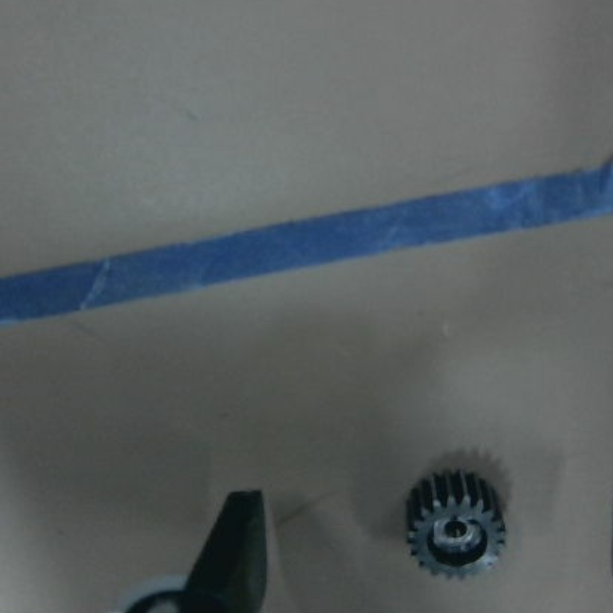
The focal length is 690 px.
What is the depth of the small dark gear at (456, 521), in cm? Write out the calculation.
True size ≈ 2.3 cm
Endpoints: (456, 471), (456, 576)
Size in the image = 576 - 471 = 105 px
Distance = focal length · true size / size in the image = 690 · 2.3 / 105 = 15.1 cm
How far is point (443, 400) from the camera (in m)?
0.152
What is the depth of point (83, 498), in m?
0.158
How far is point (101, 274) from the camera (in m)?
0.143
